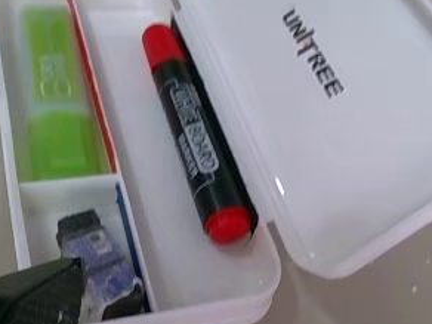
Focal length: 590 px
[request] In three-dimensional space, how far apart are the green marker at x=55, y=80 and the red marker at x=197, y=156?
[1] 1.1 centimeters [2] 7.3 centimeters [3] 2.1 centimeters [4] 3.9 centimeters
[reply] 2
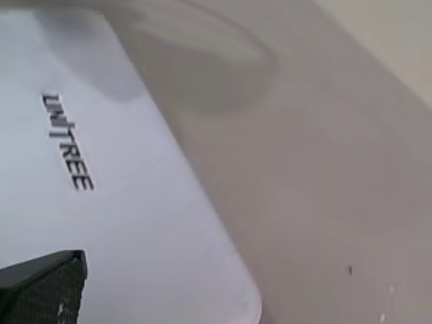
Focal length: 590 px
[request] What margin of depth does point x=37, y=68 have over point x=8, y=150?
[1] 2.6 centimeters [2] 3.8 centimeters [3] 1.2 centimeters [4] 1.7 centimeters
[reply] 2
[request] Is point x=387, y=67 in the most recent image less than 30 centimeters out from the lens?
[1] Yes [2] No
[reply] 2
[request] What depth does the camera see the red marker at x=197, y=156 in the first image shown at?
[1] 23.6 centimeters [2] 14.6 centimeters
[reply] 1
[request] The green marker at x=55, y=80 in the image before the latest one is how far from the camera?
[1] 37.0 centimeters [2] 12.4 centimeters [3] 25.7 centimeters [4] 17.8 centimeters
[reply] 3
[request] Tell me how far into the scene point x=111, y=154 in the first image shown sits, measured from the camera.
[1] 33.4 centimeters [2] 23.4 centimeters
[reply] 2
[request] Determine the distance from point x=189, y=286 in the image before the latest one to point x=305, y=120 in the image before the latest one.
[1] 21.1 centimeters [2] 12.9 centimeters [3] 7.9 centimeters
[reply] 3
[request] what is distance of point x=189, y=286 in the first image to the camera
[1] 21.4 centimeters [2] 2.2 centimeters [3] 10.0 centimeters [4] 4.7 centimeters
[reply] 1
